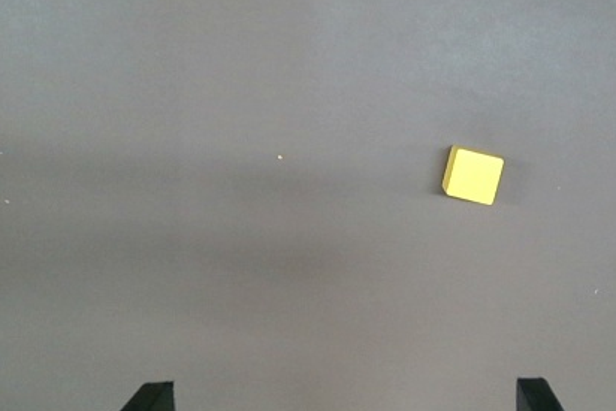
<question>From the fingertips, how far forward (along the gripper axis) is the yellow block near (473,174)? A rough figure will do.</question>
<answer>43 centimetres.</answer>
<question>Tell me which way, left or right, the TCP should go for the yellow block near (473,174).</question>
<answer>Right.</answer>
